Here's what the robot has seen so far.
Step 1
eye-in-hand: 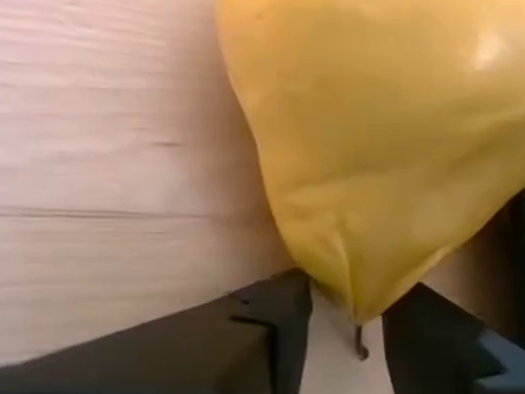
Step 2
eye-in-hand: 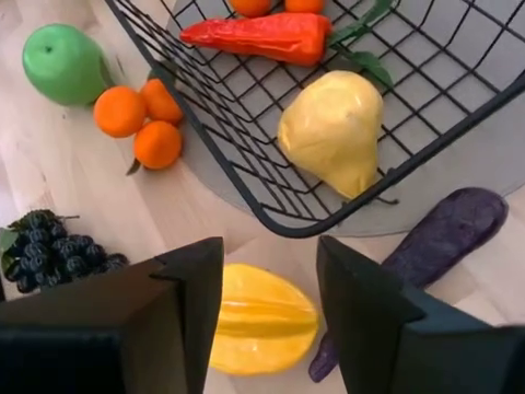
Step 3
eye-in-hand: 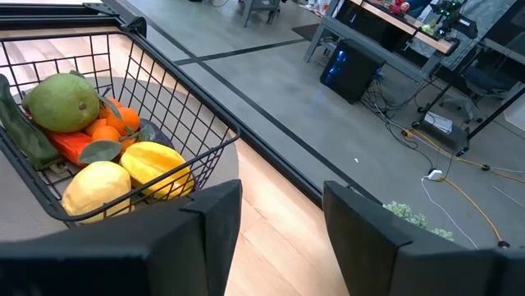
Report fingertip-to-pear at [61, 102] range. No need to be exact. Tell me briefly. roughly 36 centimeters
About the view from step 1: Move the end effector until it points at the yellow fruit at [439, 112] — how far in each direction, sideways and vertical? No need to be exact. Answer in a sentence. That's 1 centimeter right and 5 centimeters up.
